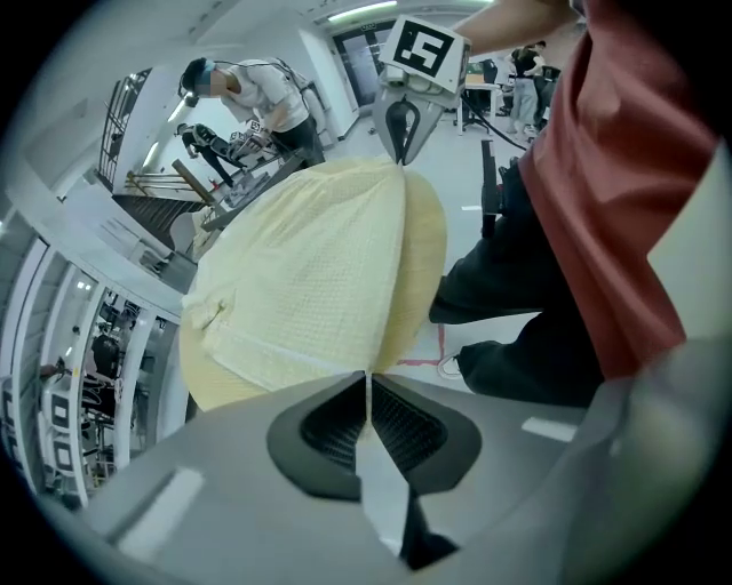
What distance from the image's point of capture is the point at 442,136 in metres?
2.039

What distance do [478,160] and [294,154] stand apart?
2017 mm

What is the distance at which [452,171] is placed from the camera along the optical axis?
4.982ft

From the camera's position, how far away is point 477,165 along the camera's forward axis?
149.9 cm

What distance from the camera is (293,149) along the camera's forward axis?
3.023 ft

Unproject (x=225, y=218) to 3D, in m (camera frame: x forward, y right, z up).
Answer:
(0.761, -0.767, 0.382)

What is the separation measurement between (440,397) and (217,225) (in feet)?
4.154

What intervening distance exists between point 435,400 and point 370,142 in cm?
343.2

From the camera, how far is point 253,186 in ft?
2.465

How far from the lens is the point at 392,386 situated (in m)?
0.088

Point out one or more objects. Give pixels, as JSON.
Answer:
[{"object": "pants", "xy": [310, 274]}]

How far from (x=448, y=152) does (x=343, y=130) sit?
244.8cm

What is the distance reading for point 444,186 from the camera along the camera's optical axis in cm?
142.6

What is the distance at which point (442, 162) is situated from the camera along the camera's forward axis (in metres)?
1.650

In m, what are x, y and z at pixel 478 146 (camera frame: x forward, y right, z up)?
(1.701, 1.554, 1.936)
